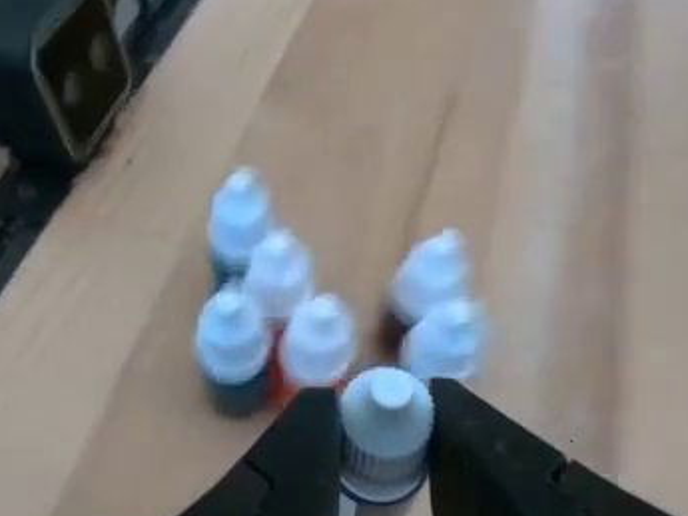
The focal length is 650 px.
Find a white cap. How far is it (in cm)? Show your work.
Position in the image: (318, 347)
Edges: (282, 339), (353, 339)
Apparent size = 353 - 282 = 71 px
Actual size ≈ 1.7 cm
Depth = focal length * actual size / apparent size = 650 * 1.7 / 71 = 15.6 cm
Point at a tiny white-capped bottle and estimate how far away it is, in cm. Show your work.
Position in the image: (441, 353)
Edges: (403, 339), (485, 339)
Apparent size = 485 - 403 = 82 px
Actual size ≈ 1.9 cm
Depth = focal length * actual size / apparent size = 650 * 1.9 / 82 = 15.1 cm
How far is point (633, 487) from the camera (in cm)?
17.5
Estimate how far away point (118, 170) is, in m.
0.222
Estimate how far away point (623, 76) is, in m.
0.264
